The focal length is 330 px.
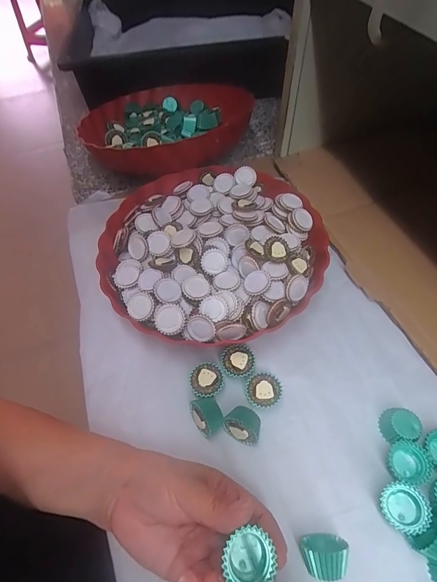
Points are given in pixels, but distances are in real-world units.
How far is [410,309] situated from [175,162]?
12.61 inches

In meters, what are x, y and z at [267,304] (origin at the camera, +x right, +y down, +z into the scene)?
(0.049, 0.013, 0.326)

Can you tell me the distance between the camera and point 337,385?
0.313 metres

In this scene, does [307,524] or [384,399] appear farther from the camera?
[384,399]

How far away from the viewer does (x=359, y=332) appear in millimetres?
334

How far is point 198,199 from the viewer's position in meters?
0.398

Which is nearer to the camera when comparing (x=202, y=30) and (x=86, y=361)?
(x=86, y=361)

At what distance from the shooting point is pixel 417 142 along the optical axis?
0.508 metres

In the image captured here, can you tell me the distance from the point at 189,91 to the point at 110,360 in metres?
0.452

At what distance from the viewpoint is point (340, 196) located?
0.443 meters

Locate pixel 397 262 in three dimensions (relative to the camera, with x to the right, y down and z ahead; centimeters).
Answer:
(21.4, -3.5, 39.4)

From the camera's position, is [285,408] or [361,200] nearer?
[285,408]

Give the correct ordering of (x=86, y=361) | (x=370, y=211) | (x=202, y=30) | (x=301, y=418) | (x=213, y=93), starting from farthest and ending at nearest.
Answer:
(x=202, y=30) → (x=213, y=93) → (x=370, y=211) → (x=86, y=361) → (x=301, y=418)

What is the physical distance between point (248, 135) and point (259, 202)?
20.1cm

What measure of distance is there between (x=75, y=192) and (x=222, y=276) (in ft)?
0.962

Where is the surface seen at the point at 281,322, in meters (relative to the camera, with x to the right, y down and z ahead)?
(0.059, 0.029, 0.310)

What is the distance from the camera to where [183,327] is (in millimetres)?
308

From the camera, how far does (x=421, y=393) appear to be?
12.02 inches

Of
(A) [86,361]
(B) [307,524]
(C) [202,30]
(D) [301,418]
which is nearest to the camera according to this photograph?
(B) [307,524]

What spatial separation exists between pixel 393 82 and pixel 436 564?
20.71 inches

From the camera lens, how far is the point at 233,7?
92.7 cm

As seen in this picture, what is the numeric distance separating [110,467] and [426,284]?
37.1 cm

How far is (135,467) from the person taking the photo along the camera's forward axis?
249 millimetres
